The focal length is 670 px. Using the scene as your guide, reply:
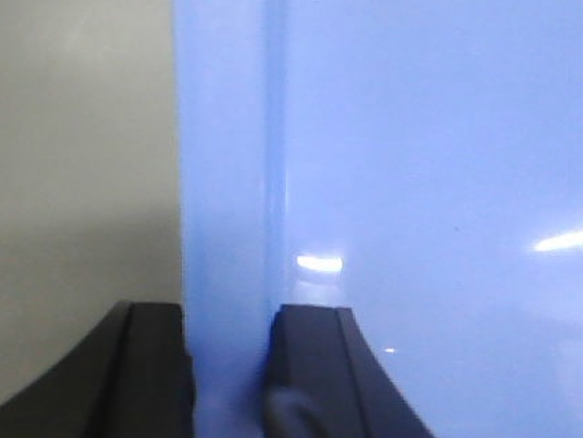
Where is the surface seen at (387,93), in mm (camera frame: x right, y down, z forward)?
(25, -33, 180)

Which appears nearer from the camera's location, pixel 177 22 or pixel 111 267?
pixel 177 22

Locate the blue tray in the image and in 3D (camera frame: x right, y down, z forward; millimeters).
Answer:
(453, 112), at (43, -29, 187)

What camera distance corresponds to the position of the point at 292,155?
0.17 m

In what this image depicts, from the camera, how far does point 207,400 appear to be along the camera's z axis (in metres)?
0.12

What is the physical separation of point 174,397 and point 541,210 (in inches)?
5.21

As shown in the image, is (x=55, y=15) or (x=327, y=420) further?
(x=55, y=15)

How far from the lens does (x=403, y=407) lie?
0.09 m

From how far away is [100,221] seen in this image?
1.01 meters

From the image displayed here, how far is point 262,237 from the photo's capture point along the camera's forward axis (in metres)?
0.12

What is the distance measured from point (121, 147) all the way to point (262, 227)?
1.07 m

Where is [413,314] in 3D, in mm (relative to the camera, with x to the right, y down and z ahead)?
(33, 26, 188)

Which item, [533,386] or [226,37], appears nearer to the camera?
[226,37]

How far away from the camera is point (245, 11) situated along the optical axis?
0.12 metres

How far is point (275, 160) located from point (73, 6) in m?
1.22

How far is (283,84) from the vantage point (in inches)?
6.66

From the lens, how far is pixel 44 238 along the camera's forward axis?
0.98m

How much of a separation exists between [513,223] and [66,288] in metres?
0.84
